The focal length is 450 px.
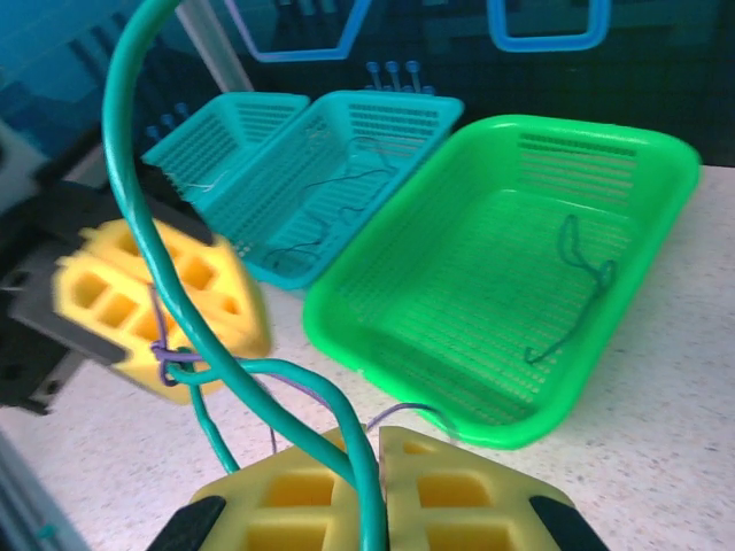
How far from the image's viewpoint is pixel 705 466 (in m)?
0.341

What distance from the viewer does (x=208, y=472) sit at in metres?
0.470

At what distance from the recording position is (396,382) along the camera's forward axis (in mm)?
360

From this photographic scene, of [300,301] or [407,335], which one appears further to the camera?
[300,301]

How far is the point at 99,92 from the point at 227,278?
30.27 inches

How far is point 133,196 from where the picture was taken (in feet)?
0.228

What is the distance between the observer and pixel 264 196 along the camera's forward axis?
2.207 feet

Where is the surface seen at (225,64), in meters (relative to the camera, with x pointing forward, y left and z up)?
(0.861, 0.277, 0.416)

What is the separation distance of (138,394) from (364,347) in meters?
0.310

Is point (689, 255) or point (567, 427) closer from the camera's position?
point (567, 427)

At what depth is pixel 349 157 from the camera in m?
0.762

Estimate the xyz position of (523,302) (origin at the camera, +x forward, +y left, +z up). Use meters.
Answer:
(0.480, -0.165, -0.024)

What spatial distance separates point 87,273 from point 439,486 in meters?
0.119

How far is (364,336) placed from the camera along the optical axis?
0.501 meters

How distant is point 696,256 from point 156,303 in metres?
0.513

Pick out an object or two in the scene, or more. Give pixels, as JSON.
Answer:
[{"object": "dark green cable", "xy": [600, 279]}]

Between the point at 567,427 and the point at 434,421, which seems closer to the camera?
the point at 434,421

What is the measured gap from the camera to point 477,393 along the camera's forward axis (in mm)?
431
